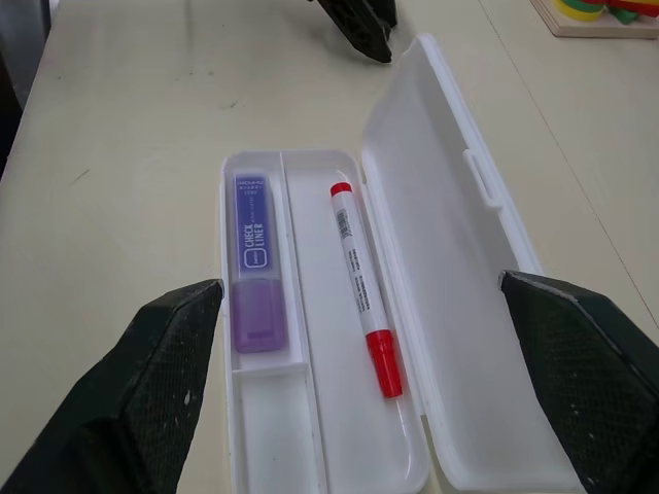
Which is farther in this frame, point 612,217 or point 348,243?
point 612,217

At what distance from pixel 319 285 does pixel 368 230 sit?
4.9 centimetres

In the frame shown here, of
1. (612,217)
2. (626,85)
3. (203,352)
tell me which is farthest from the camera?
(626,85)

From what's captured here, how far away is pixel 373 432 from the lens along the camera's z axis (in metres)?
0.199

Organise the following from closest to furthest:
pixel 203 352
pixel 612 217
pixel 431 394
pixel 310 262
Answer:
pixel 203 352 < pixel 431 394 < pixel 310 262 < pixel 612 217

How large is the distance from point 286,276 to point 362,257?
4.6 centimetres

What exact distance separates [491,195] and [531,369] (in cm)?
8.0

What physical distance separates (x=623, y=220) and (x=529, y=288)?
28.2 centimetres

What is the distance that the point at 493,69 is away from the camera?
14.55 inches

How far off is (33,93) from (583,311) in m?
0.360

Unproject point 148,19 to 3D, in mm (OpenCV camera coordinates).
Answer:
(-152, -200, 348)

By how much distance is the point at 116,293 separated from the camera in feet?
0.730

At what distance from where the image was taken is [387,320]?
0.742ft

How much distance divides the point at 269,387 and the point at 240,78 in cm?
24.0

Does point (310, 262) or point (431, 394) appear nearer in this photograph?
point (431, 394)

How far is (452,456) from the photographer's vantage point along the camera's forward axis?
18.1 cm

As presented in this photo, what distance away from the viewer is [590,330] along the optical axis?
0.223 feet

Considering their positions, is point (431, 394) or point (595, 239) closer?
point (431, 394)

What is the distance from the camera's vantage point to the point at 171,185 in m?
0.263

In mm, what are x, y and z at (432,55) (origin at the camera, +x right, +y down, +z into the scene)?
(53, -94, 195)

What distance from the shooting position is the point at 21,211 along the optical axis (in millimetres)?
241

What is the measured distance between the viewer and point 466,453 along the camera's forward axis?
17.5cm

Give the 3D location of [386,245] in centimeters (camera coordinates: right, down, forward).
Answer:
(3.8, -0.2, 24.4)
